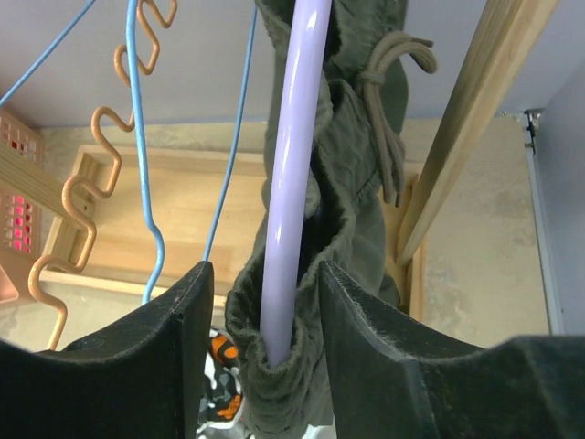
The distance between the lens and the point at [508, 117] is twenty-five inches.
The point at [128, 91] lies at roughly twenty-five inches from the camera.
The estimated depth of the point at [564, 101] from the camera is twenty-three inches.
